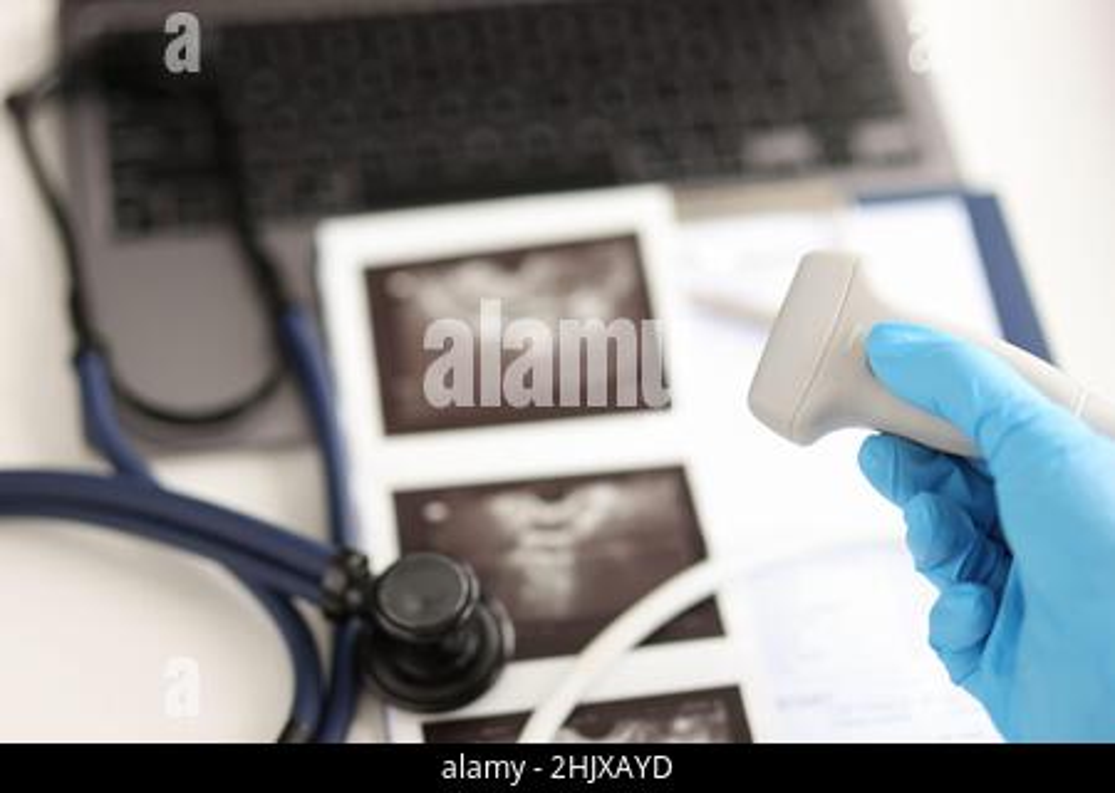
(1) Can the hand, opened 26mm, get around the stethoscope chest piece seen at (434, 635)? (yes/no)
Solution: no
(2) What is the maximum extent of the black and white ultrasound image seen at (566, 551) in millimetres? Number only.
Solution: 96
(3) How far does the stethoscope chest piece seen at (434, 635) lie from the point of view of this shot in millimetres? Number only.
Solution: 641
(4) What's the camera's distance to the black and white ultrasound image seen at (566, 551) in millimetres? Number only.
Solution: 691
